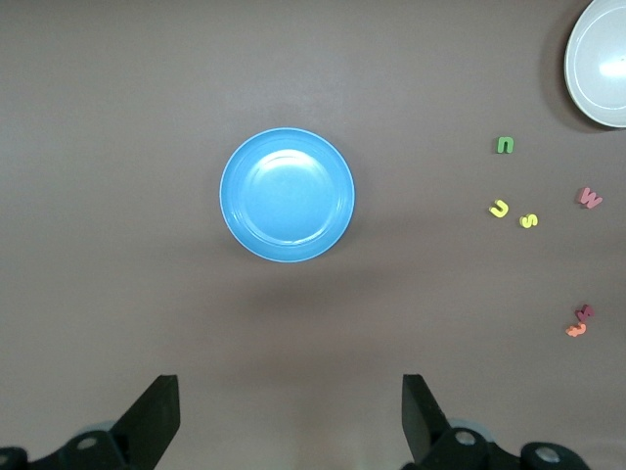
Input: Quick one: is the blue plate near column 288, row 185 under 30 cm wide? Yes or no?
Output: yes
